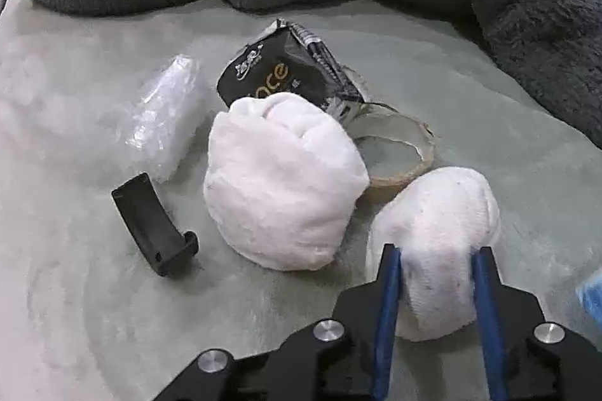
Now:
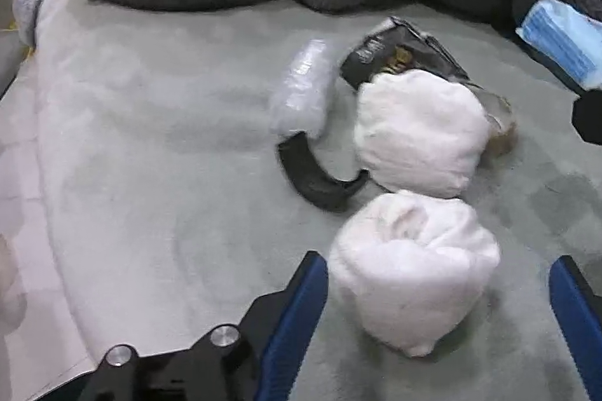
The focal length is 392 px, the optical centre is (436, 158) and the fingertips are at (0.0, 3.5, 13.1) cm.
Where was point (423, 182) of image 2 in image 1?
[270, 252]
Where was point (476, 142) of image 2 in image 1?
[329, 206]
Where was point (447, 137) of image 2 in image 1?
[291, 197]
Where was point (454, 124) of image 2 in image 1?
[299, 180]
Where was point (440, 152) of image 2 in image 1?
[280, 219]
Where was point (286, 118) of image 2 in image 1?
[131, 155]
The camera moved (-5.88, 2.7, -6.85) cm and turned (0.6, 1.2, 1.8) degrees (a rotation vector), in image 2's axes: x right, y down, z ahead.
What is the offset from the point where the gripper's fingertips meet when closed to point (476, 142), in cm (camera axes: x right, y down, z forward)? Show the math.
Same point in image 1: (329, 206)
Lens distortion: small
With the camera's turn undone = (329, 206) rotated by (-0.6, -1.2, -1.8) degrees = (322, 214)
Disparity in x = 322 - 476 = -154 px
Pixels from centre = 322 - 436 = -114 px
Depth = (focal length × move right - pixels from centre × move ahead) / disparity = (392 × (-5.88) - (-114) × (-6.85)) / (-154) = (-2304.96 - 780.9) / (-154) = -3085.86 / (-154) = 20.0 cm
Right of the camera = (x - centre x) × depth / focal length = (476 - 436) × 20.0 / 392 = 2.0 cm
Down from the camera = (y - centre y) × depth / focal length = (142 - 158) × 20.0 / 392 = -0.8 cm
Offset = (right, down, depth) - fingertips = (2.0, -0.8, 20.0) - (0.0, 3.5, 13.1) = (2.0, -4.3, 6.9) cm
Between the fingers? no
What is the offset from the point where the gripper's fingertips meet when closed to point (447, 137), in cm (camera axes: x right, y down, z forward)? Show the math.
Same point in image 1: (291, 197)
Lens distortion: small
With the camera's turn undone = (291, 197) rotated by (-0.6, -1.2, -1.8) degrees = (283, 206)
Disparity in x = 283 - 447 = -164 px
Pixels from centre = 283 - 436 = -153 px
Depth = (focal length × move right - pixels from centre × move ahead) / disparity = (392 × (-5.88) - (-153) × (-6.85)) / (-164) = (-2304.96 - 1048.05) / (-164) = -3353.01 / (-164) = 20.4 cm
Right of the camera = (x - centre x) × depth / focal length = (447 - 436) × 20.4 / 392 = 0.6 cm
Down from the camera = (y - centre y) × depth / focal length = (137 - 158) × 20.4 / 392 = -1.1 cm
Offset = (right, down, depth) - fingertips = (0.6, -1.1, 20.4) - (0.0, 3.5, 13.1) = (0.6, -4.6, 7.3) cm
Between the fingers? no
